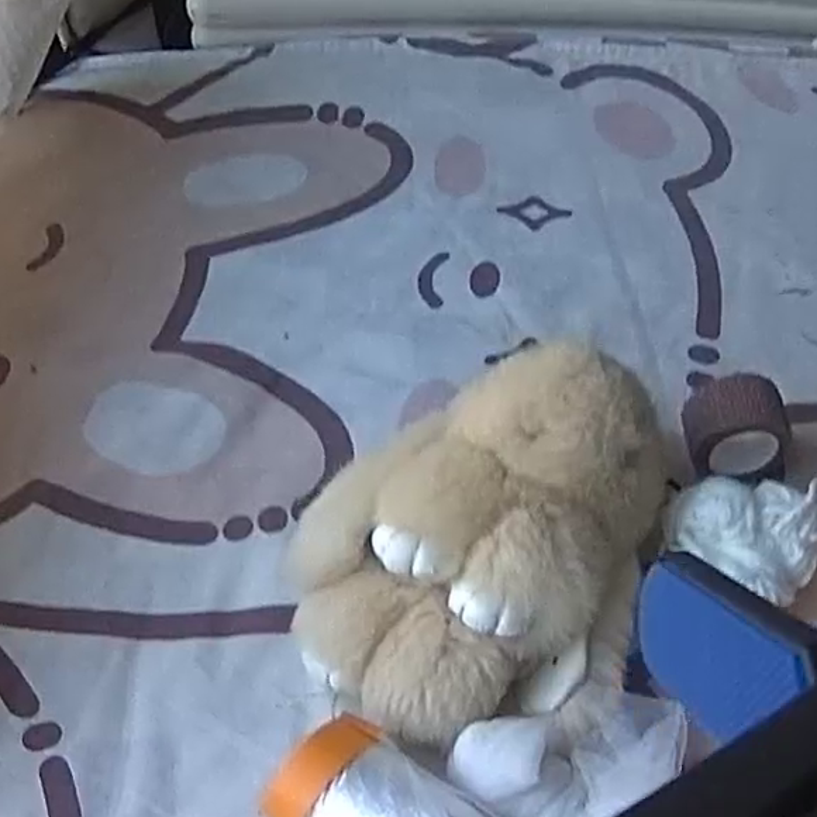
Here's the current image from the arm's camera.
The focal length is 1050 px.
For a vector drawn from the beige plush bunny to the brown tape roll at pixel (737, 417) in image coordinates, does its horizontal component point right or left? right
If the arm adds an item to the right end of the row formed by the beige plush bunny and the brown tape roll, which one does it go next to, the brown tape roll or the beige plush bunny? the brown tape roll
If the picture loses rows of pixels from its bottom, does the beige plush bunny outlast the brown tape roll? no
